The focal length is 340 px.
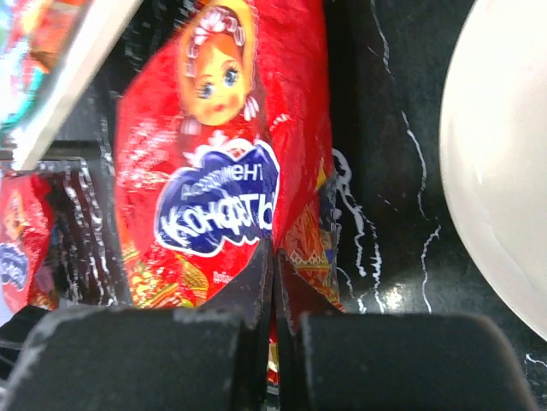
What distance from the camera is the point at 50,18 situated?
0.213 metres

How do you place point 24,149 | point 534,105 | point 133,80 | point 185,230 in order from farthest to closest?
1. point 24,149
2. point 133,80
3. point 185,230
4. point 534,105

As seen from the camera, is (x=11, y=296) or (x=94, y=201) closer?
(x=94, y=201)

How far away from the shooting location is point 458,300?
16.6cm

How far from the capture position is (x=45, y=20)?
214mm

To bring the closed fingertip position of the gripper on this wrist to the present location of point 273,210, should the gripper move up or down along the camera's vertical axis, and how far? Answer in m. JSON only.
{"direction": "up", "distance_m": 0.019}

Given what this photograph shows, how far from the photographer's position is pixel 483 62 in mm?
134

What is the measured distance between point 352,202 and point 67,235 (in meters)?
0.450

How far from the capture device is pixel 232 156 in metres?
0.170

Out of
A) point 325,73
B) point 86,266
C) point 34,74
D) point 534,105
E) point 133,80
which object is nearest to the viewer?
point 534,105

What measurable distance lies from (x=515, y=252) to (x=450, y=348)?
0.139 meters

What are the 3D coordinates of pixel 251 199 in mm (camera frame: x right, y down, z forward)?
(-12, -5, 164)

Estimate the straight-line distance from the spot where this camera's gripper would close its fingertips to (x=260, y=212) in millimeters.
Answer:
21

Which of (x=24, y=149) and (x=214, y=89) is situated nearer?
(x=214, y=89)

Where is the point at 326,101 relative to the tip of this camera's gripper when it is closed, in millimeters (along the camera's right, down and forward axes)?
(25, -69, 6)

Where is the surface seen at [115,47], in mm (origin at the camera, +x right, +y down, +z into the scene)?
(-159, -159, 327)

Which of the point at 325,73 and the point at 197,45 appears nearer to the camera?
the point at 325,73

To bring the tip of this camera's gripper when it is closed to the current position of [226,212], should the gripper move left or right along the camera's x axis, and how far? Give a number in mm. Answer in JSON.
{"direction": "left", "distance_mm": 25}

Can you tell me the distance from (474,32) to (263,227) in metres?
0.120

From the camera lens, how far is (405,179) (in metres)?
0.174

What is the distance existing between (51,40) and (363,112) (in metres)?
0.218

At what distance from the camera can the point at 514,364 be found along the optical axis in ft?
0.103

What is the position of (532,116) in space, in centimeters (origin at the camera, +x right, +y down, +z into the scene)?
(10.0, -3.6, 12.9)

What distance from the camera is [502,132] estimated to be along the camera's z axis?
0.445 feet

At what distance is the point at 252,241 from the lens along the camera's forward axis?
0.167 meters

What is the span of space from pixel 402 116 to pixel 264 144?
7.4cm

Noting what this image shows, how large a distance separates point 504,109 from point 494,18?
0.115ft
